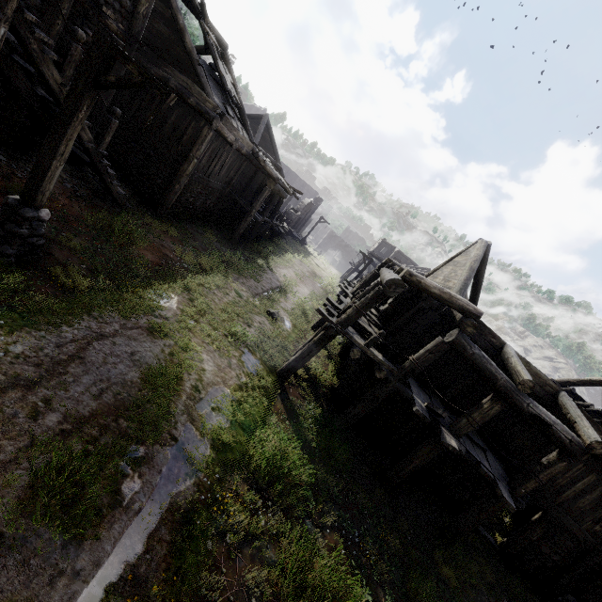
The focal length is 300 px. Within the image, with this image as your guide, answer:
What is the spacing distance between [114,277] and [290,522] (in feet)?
24.0

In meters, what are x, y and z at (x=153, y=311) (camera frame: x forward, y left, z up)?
(7.97, 3.90, -0.29)

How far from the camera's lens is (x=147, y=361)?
6438 millimetres

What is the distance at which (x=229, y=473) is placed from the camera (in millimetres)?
5707

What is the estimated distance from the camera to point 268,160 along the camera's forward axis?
19531 millimetres

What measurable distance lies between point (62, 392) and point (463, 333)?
9297 mm

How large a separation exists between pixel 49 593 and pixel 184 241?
1255 cm

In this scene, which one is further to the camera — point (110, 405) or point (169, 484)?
point (110, 405)

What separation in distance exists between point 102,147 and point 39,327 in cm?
678

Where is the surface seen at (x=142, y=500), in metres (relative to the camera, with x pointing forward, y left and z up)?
(4.23, 2.23, -2.81)

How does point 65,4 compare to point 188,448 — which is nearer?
point 188,448

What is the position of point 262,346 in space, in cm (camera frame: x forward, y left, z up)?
(1073, 136, -163)

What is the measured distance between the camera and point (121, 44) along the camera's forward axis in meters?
5.30

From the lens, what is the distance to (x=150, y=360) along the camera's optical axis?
654cm

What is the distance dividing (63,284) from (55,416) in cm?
357

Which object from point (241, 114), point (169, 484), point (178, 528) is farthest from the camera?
point (241, 114)

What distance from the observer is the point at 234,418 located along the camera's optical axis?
22.3ft

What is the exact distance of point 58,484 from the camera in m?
3.59

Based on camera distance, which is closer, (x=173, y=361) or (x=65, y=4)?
(x=173, y=361)

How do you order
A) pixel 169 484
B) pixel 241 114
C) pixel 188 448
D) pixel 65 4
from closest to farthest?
1. pixel 169 484
2. pixel 188 448
3. pixel 65 4
4. pixel 241 114

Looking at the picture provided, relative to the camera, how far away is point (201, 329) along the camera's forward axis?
28.9 feet

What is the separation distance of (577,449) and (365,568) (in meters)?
6.55

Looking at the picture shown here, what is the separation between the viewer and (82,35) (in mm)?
6953
